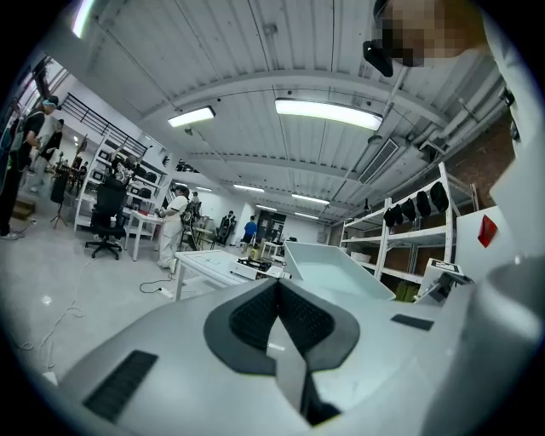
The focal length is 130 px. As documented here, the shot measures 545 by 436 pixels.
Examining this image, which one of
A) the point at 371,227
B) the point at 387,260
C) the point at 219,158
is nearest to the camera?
the point at 387,260

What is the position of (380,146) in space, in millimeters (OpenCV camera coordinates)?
(1789, -1209, 1644)

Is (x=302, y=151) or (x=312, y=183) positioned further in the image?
(x=312, y=183)

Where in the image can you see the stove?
(253,267)

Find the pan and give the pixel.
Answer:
[328,267]

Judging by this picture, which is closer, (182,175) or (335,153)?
(335,153)

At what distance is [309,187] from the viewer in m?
4.085

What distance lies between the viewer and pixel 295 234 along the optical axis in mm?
5481

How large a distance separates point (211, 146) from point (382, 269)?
14.003ft

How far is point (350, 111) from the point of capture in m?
1.020

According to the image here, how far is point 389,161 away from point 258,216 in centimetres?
502.5

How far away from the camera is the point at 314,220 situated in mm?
5592

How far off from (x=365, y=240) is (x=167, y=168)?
5.506 metres

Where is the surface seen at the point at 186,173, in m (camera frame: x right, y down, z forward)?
(-4.128, -2.067, 5.166)

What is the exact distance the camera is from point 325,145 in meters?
2.144

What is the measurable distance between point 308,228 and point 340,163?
3.376m

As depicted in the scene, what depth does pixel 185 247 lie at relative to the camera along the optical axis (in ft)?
10.254

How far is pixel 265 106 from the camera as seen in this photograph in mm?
1663

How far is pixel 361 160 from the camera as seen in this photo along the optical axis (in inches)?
85.29
